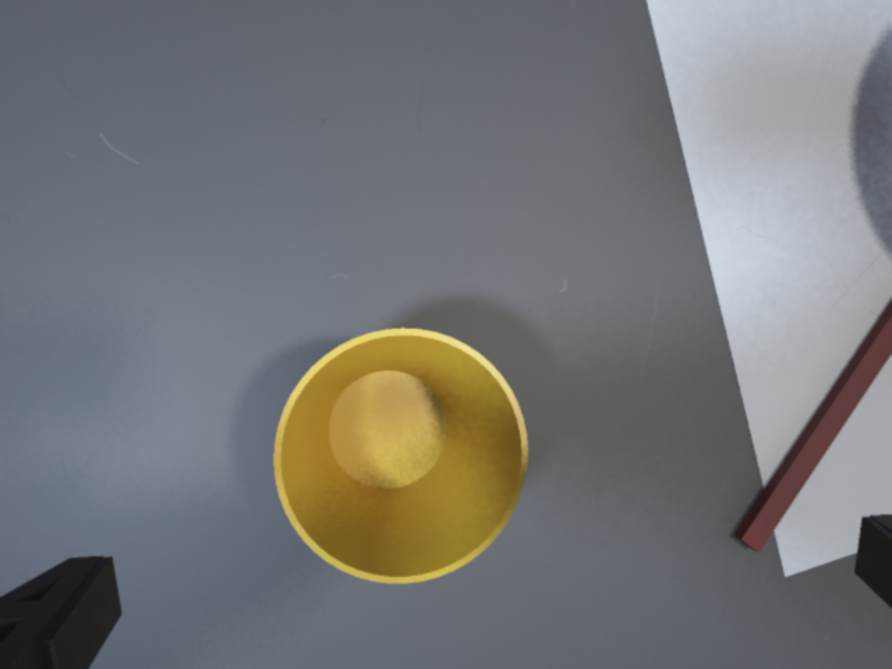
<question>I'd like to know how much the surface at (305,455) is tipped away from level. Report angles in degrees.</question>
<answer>Approx. 77°.</answer>
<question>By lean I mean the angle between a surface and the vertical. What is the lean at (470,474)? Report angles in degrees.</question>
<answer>Approx. 13°.</answer>
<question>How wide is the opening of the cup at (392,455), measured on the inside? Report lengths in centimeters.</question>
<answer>Approx. 6.2 centimeters.</answer>
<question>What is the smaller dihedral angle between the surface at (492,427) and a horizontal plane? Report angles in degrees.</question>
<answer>Approx. 77°.</answer>
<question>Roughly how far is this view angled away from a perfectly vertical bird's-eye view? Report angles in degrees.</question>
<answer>Approx. 9°.</answer>
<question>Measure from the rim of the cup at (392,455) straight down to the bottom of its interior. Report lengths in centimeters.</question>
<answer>Approx. 5.2 centimeters.</answer>
